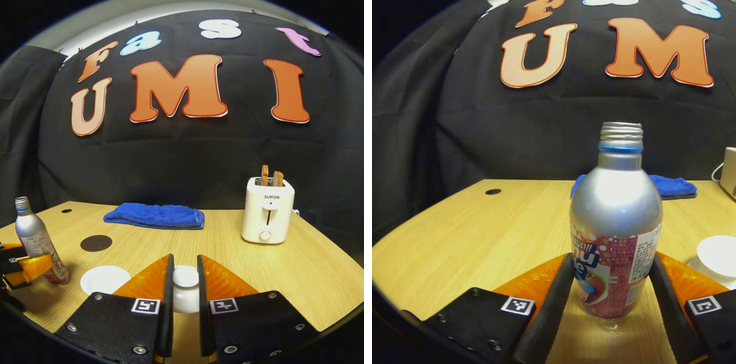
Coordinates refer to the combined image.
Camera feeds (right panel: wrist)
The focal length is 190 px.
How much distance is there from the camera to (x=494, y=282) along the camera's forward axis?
0.201 meters

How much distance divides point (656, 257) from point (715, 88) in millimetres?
692

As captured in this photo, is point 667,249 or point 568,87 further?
point 568,87

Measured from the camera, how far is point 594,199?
0.098 m

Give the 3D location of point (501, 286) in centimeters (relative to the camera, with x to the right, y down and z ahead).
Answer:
(-4.0, 7.5, 9.8)

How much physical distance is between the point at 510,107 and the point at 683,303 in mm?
693

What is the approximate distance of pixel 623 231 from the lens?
0.088 meters

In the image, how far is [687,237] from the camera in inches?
9.12

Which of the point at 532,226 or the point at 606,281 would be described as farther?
the point at 532,226

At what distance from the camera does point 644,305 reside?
135mm

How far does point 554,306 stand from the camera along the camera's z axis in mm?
83

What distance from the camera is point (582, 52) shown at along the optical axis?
459 mm

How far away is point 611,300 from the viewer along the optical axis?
0.109 m

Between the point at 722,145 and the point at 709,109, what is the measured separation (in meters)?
0.165

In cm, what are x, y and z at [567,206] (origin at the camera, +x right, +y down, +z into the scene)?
(3.1, 6.7, 43.0)

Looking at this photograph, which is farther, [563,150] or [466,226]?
[563,150]

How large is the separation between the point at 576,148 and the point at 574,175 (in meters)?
0.107

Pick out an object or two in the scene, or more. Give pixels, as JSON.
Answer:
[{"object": "water bottle", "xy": [614, 240]}, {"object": "open teacup", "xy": [728, 255]}]
